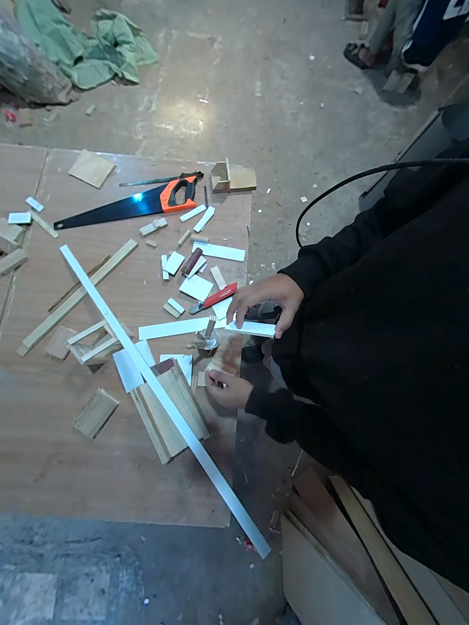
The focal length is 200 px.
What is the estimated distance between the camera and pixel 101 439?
0.620 meters

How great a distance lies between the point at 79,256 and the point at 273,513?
1734 millimetres

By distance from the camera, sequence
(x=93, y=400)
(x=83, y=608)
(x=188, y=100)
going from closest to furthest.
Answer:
(x=93, y=400), (x=83, y=608), (x=188, y=100)

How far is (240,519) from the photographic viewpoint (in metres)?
0.427

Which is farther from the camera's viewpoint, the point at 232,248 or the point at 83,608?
the point at 83,608

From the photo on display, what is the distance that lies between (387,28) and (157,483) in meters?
3.229

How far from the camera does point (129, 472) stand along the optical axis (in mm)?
589

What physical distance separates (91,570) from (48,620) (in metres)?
0.371

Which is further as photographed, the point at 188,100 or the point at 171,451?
the point at 188,100

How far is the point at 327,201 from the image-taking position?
1583 millimetres

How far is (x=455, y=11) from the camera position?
132.6 cm

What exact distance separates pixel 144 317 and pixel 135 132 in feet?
6.422

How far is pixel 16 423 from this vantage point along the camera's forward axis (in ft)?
2.039

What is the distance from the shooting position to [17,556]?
1160 millimetres

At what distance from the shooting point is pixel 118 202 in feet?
2.473

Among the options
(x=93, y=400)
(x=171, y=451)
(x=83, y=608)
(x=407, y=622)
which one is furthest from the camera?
(x=83, y=608)

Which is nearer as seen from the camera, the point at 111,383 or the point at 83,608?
the point at 111,383

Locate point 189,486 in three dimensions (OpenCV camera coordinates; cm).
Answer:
(-13.7, 52.3, 60.8)

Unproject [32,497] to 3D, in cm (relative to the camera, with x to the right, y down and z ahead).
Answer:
(-57.4, 52.7, 57.4)

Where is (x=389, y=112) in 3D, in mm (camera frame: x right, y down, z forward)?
(1431, -1848, 1858)

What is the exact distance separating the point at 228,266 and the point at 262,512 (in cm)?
149.6

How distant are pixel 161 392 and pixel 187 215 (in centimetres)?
60.9

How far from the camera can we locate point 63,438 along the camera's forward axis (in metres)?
0.619
